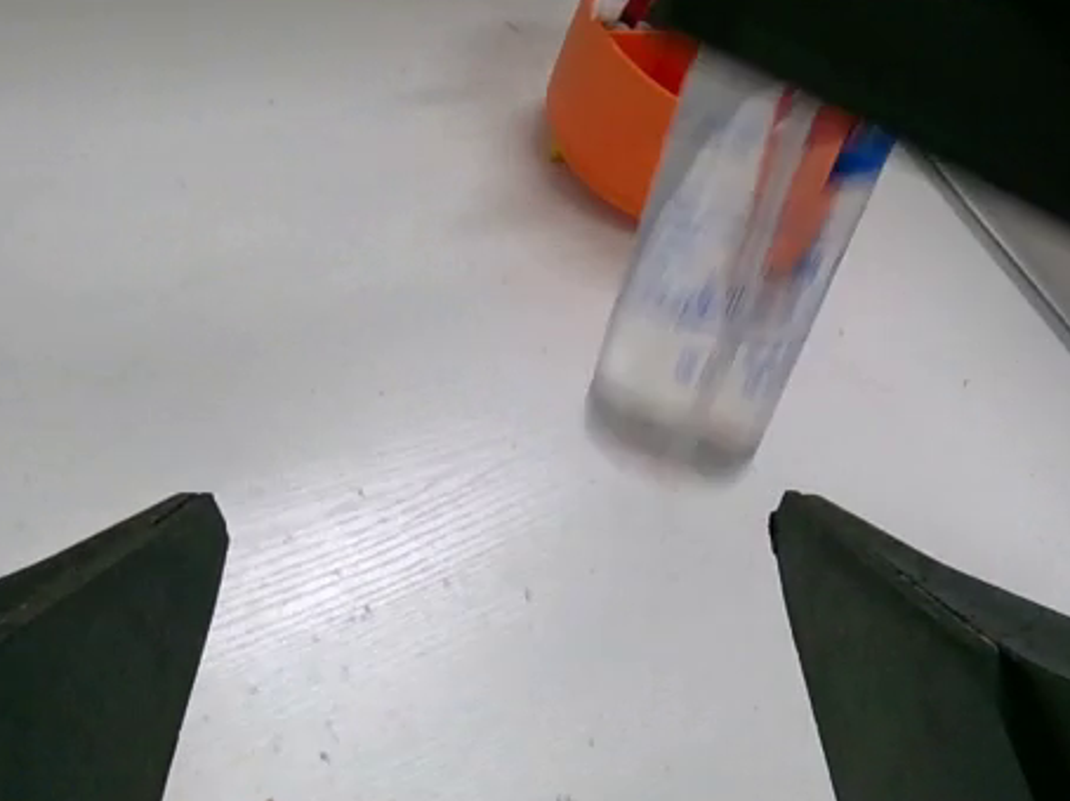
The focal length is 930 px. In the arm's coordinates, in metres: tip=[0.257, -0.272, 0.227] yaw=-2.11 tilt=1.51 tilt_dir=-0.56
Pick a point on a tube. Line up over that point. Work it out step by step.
Tube: pixel (729, 293)
Spot straight below the gripper: (315, 798)
Gap right in the image ≈ 0.022 m
Gap up in the image ≈ 0.018 m
Image right, in the arm's axes = (cos(yaw), sin(yaw)) = (cos(-2.11), sin(-2.11)) = (-0.513, -0.858)
Image up, in the arm's axes = (-sin(yaw), cos(yaw)) = (0.858, -0.513)
Move = gap right × image right + gap up × image up = 0.022 × (-0.513, -0.858) + 0.018 × (0.858, -0.513) = (0.004, -0.028) m
Goal = tip + move = (0.257, -0.272) + (0.004, -0.028) = (0.261, -0.300) m
Length of the move = √(0.004² + (-0.028)²) = 0.028 m
Already lined up (within 0.02 m)? 0.028 ≥ 0.02, so no
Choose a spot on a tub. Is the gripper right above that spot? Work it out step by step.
Tub: pixel (611, 104)
Spot straight below the gripper: (315, 798)
Gap right in the image ≈ 0.095 m
Gap up in the image ≈ 0.321 m
Image right, in the arm's axes = (cos(yaw), sin(yaw)) = (cos(-2.11), sin(-2.11)) = (-0.513, -0.858)
Image up, in the arm's axes = (-sin(yaw), cos(yaw)) = (0.858, -0.513)
Move = gap right × image right + gap up × image up = 0.095 × (-0.513, -0.858) + 0.321 × (0.858, -0.513) = (0.227, -0.246) m
Goal = tip + move = (0.257, -0.272) + (0.227, -0.246) = (0.484, -0.518) m
Length of the move = √(0.227² + (-0.246)²) = 0.335 m
Lined up (within 0.02 m)? 0.335 ≥ 0.02, so no
